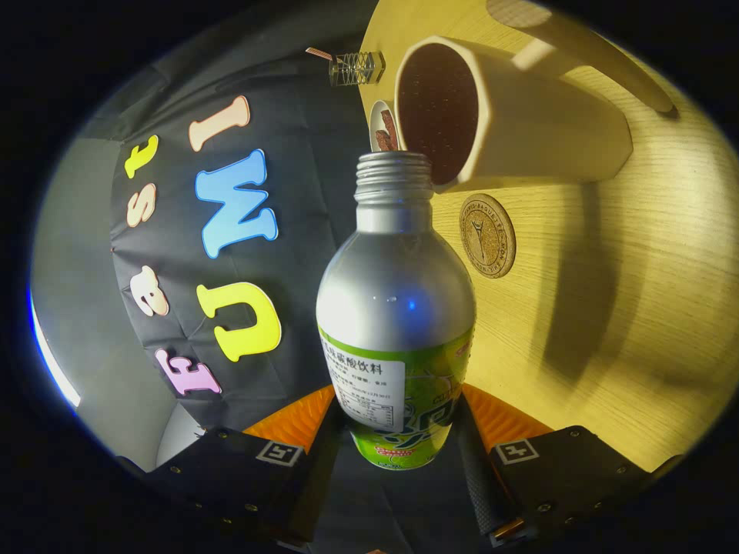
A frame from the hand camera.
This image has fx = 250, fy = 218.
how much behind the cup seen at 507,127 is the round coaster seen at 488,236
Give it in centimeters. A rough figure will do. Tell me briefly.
Around 18 cm, I think.
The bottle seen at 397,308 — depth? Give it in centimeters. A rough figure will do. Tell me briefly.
Estimated at 8 cm.
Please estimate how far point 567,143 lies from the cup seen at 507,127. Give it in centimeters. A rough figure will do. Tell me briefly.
Around 3 cm.
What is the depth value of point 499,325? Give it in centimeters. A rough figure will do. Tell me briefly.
It's roughly 25 cm from the lens.
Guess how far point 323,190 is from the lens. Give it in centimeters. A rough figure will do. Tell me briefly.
That's 70 cm.
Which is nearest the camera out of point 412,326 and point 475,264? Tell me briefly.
Point 412,326 is closest.
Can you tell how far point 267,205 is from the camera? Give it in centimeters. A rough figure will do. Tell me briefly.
It's 70 cm away.
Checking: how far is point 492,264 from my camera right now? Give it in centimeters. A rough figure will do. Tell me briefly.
It's roughly 24 cm from the lens.
